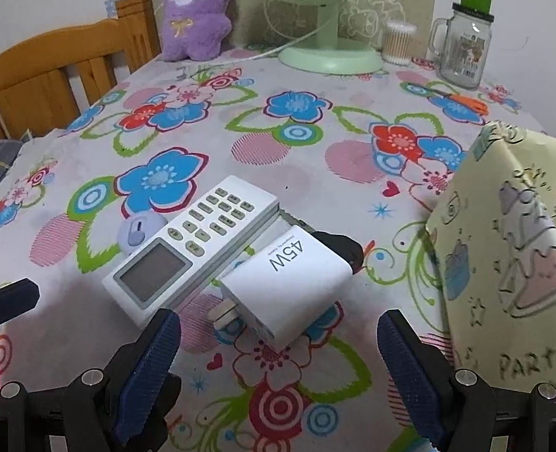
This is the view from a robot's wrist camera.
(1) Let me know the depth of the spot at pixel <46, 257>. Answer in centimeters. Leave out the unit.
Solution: 19.9
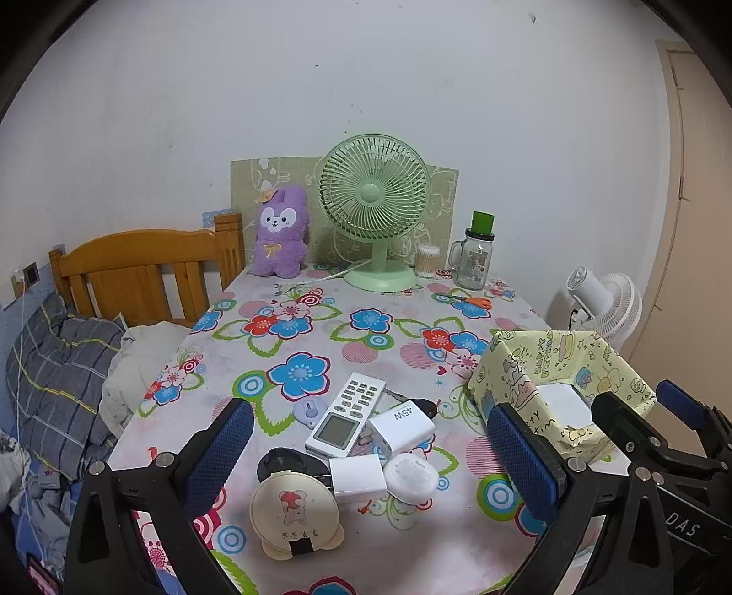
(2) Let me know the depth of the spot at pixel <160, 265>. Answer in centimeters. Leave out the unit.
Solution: 67.8
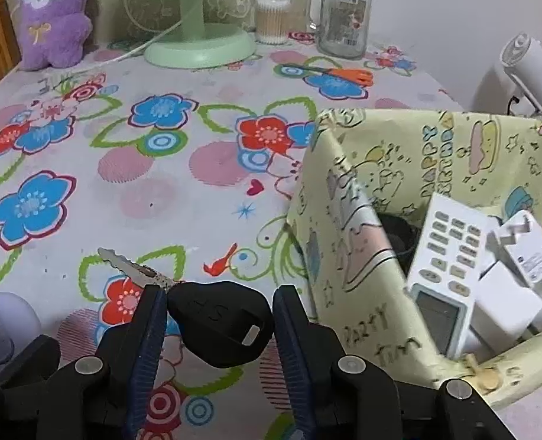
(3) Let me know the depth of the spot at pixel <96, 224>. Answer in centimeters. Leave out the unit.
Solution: 25.4
